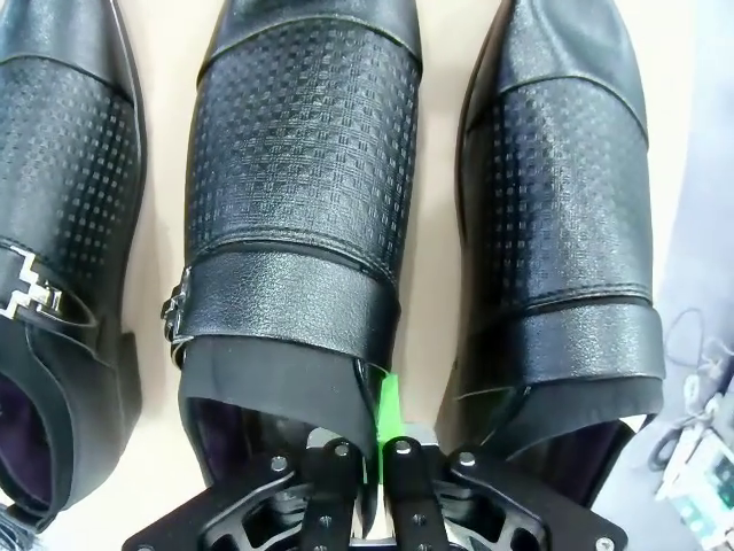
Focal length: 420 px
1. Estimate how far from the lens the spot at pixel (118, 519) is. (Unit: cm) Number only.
26.3
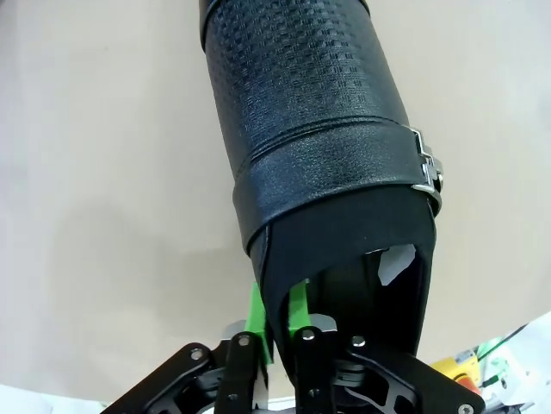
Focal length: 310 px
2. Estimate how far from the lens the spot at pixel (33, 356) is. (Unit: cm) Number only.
22.4
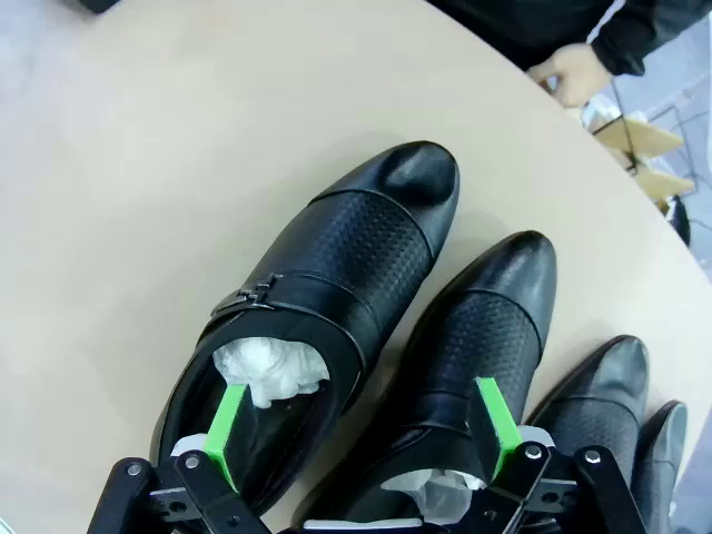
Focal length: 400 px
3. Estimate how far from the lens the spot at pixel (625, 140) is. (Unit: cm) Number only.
107.5
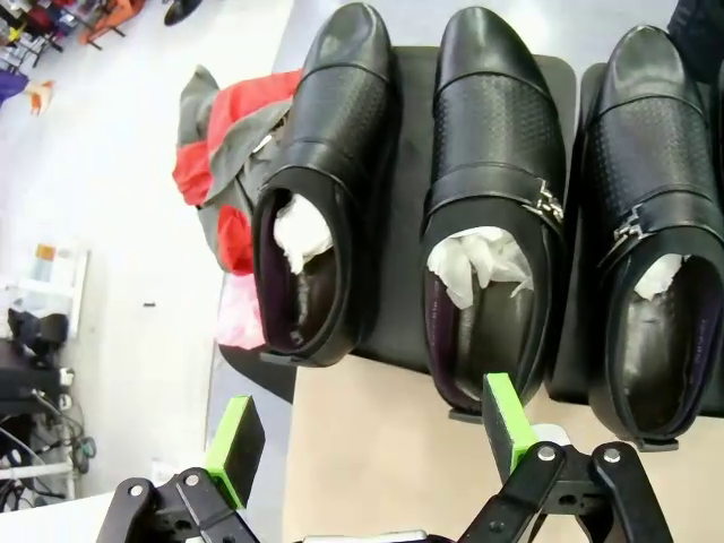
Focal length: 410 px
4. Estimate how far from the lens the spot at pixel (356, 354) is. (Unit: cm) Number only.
33.0
